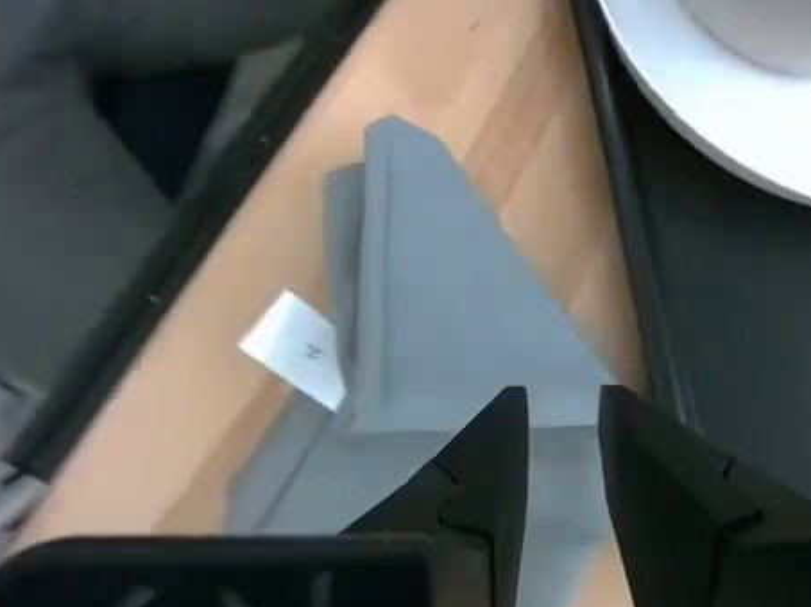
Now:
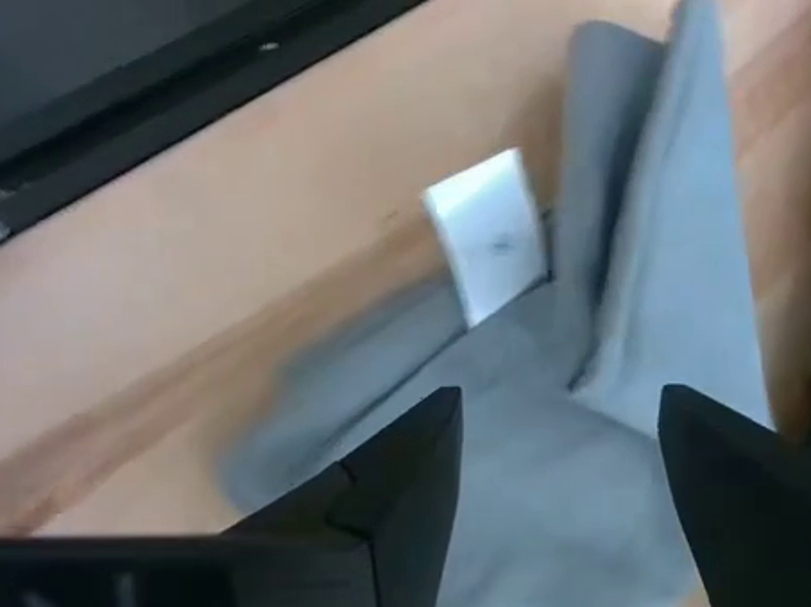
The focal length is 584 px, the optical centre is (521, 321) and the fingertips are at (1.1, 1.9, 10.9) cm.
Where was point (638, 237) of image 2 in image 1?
[370, 308]
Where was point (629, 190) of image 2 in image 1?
[360, 281]
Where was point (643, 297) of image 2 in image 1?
[391, 345]
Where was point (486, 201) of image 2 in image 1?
[286, 331]
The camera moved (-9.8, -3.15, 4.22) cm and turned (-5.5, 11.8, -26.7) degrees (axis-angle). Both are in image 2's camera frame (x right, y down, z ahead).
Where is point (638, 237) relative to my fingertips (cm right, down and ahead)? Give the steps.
Match in image 1: (370, 308)
Lens distortion: small
Corrected for the turn = (370, 308) rotated by (5.5, -11.8, 26.7) degrees = (272, 148)
Disparity in x = 272 - 638 = -366 px
Pixels from centre = 272 - 521 = -249 px
Depth = (focal length * move right - pixels from centre * move ahead) / disparity = (584 * (-9.8) - (-249) * 4.22) / (-366) = (-5723.2 - (-1050.78)) / (-366) = -4672.42 / (-366) = 12.8 cm
Right of the camera = (x - centre x) * depth / focal length = (638 - 521) * 12.8 / 584 = 2.6 cm
Down from the camera = (y - centre y) * depth / focal length = (237 - 321) * 12.8 / 584 = -1.8 cm
From the fingertips = (right, down, depth) - fingertips = (2.6, -1.8, 12.8) - (1.1, 1.9, 10.9) = (1.5, -3.7, 1.9) cm
Between the fingers? no
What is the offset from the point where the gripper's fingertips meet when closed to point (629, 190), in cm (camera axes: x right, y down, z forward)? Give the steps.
Match in image 1: (360, 281)
Lens distortion: small
Corrected for the turn = (360, 281) rotated by (5.5, -11.8, 26.7) degrees = (275, 116)
Disparity in x = 275 - 629 = -354 px
Pixels from centre = 275 - 521 = -246 px
Depth = (focal length * move right - pixels from centre * move ahead) / disparity = (584 * (-9.8) - (-246) * 4.22) / (-354) = (-5723.2 - (-1038.12)) / (-354) = -4685.08 / (-354) = 13.2 cm
Right of the camera = (x - centre x) * depth / focal length = (629 - 521) * 13.2 / 584 = 2.4 cm
Down from the camera = (y - centre y) * depth / focal length = (190 - 321) * 13.2 / 584 = -3.0 cm
From the fingertips = (right, down, depth) - fingertips = (2.4, -3.0, 13.2) - (1.1, 1.9, 10.9) = (1.3, -4.9, 2.3) cm
Between the fingers? no
